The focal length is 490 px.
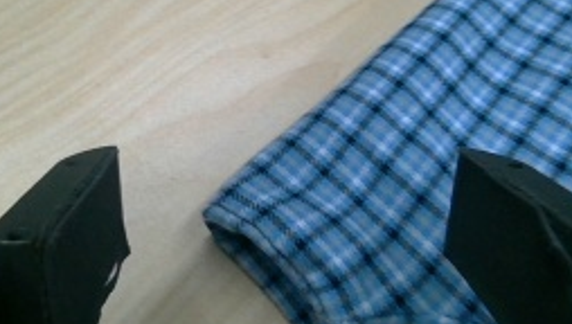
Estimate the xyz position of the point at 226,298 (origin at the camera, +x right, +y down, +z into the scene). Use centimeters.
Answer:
(-1.5, 3.4, 12.0)

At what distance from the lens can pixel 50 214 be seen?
6.9 centimetres

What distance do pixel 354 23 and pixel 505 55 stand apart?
0.157 feet

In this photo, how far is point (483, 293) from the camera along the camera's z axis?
0.089 metres

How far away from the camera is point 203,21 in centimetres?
15.8

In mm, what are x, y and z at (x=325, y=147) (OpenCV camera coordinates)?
(10, -4, 126)

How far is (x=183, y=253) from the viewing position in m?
0.123

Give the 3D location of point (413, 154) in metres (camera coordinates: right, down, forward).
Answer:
(0.032, -0.002, 0.127)

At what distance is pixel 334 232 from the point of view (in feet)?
0.374

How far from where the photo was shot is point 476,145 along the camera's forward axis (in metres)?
0.132

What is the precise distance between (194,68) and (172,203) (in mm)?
45

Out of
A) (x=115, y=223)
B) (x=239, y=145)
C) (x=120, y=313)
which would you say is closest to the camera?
(x=115, y=223)

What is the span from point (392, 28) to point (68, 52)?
10.6 cm

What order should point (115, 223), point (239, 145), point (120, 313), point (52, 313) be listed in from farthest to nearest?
point (239, 145) > point (120, 313) > point (115, 223) > point (52, 313)

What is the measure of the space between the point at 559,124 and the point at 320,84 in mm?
65

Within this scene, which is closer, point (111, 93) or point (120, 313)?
point (120, 313)

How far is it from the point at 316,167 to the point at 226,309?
0.136 ft

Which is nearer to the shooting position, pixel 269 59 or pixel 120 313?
pixel 120 313

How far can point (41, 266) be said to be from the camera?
0.205 feet

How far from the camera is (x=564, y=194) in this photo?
0.080 meters

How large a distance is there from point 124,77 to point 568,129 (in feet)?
0.404

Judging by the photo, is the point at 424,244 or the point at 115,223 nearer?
the point at 115,223

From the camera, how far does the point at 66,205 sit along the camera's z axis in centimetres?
7.2
